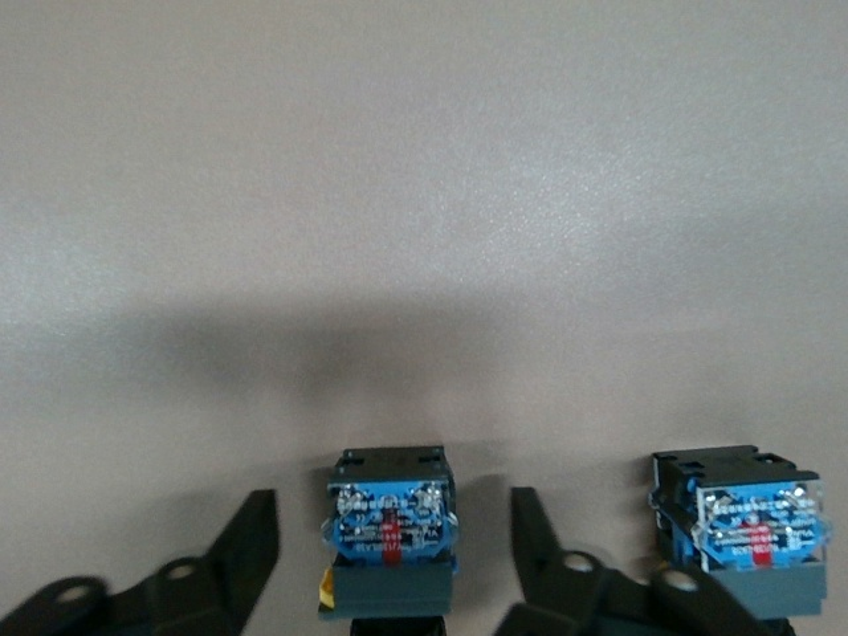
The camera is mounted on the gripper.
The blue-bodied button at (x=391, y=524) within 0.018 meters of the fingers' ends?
nope
